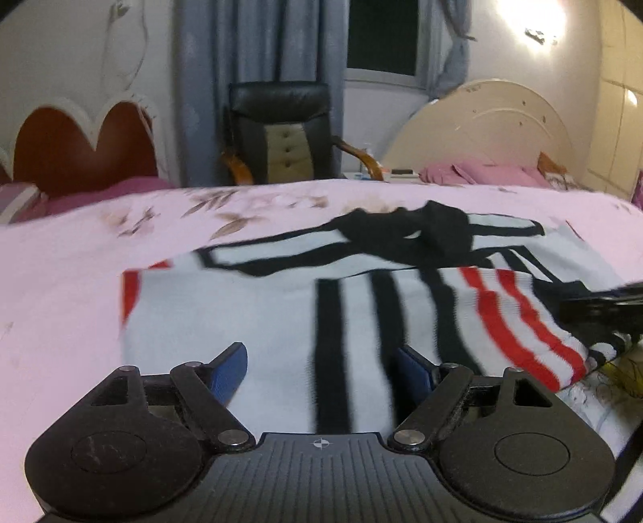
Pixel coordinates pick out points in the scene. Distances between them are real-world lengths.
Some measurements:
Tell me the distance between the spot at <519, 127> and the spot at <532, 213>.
1785 mm
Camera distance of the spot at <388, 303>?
178 mm
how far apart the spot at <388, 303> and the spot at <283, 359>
72 mm
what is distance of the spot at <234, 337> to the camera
156 mm
